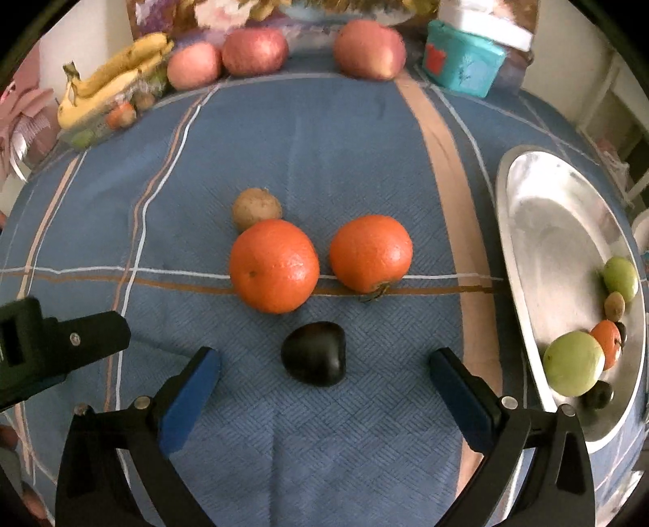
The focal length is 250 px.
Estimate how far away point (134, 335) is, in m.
0.110
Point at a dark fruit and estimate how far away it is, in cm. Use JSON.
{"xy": [313, 354], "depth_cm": 9.3}
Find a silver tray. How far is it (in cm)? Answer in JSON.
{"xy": [527, 227], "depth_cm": 13.3}
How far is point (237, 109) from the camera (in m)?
0.175
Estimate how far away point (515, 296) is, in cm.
8.5
